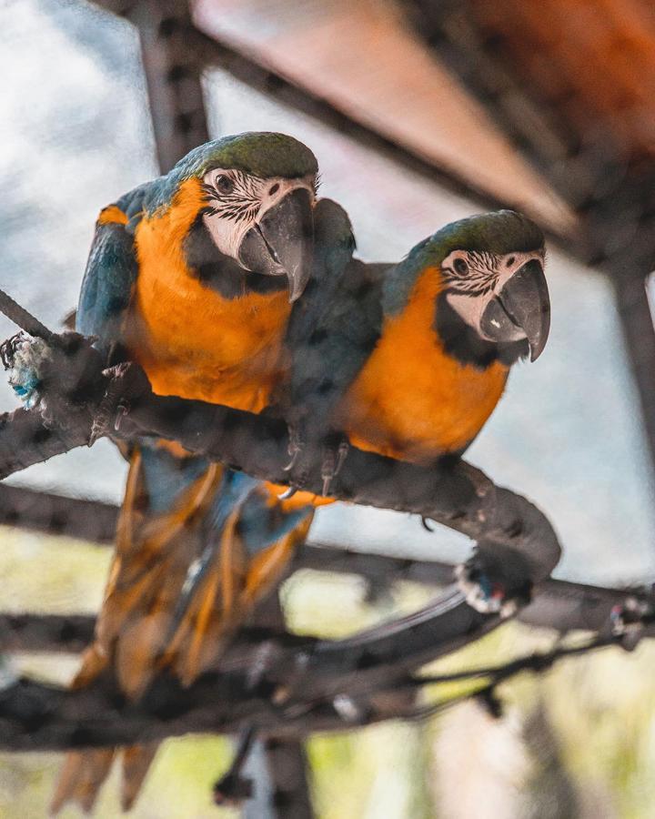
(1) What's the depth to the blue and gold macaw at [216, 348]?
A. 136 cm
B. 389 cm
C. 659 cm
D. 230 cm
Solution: A
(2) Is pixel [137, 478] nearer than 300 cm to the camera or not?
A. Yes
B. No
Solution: A
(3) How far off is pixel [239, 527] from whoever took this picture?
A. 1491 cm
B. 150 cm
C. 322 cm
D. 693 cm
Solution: B
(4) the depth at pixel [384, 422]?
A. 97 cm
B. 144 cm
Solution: B
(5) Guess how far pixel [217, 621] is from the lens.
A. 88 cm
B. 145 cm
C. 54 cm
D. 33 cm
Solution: B
